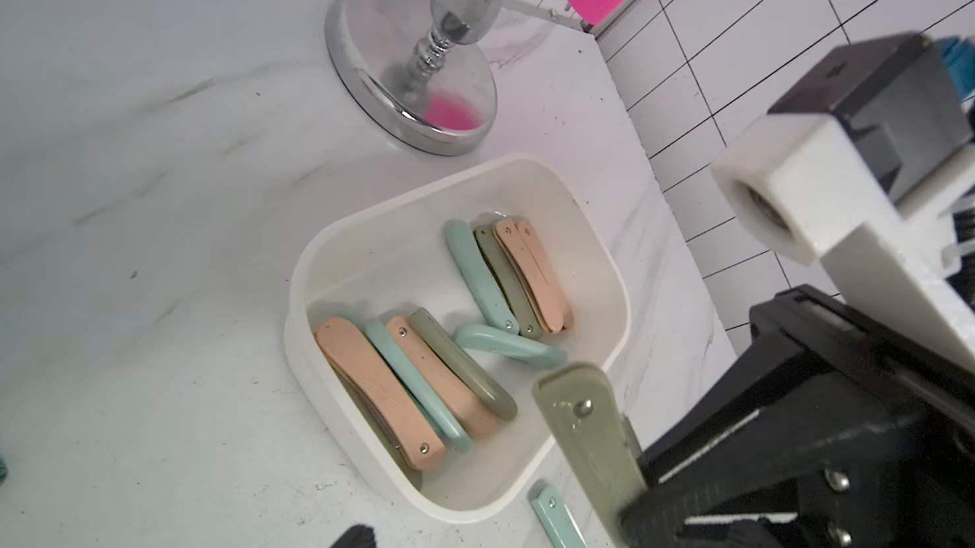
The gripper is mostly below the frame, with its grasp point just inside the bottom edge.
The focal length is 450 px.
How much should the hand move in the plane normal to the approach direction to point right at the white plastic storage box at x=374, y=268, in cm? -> Shift 10.7 centimeters to the left and 3.5 centimeters down.
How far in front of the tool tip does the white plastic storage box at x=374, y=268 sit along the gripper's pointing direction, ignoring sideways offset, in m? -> Looks like 0.209 meters.
